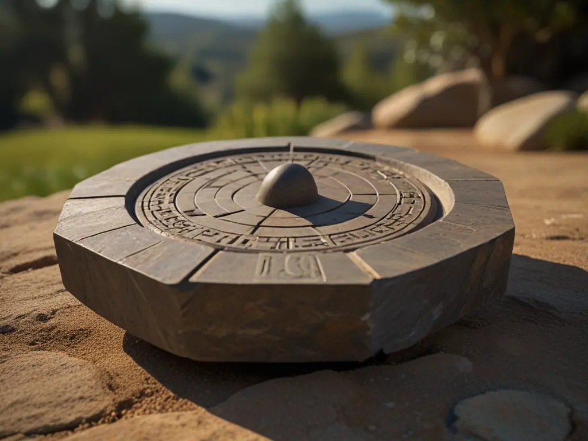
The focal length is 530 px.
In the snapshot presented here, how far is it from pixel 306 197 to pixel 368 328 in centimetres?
132

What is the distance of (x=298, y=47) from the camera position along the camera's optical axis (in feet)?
84.1

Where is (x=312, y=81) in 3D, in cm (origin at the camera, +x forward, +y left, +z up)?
(2562, -89, 667)

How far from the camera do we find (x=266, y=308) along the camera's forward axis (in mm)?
2596

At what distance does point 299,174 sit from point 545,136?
244 inches

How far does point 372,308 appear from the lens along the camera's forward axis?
2574mm

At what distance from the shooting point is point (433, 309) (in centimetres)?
285

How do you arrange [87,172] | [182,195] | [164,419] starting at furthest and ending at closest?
[87,172]
[182,195]
[164,419]

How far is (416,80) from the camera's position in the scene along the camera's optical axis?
81.8 ft

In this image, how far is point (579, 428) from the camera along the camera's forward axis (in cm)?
249

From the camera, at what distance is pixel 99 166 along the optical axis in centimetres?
888

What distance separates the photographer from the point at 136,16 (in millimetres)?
27922

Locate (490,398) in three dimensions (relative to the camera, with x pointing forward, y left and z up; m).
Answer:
(2.66, -0.98, -0.89)

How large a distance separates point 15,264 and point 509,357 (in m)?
3.75

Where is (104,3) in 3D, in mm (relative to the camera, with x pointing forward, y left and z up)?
(27203, 9624, 11026)

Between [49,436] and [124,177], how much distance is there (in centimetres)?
212

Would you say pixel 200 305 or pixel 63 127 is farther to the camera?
pixel 63 127

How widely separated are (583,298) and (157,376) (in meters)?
2.82

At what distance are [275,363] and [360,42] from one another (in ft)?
110

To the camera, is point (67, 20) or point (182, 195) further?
point (67, 20)

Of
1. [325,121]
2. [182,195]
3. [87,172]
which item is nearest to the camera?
[182,195]

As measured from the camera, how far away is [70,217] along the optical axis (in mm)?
3426

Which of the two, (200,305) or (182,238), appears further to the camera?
(182,238)
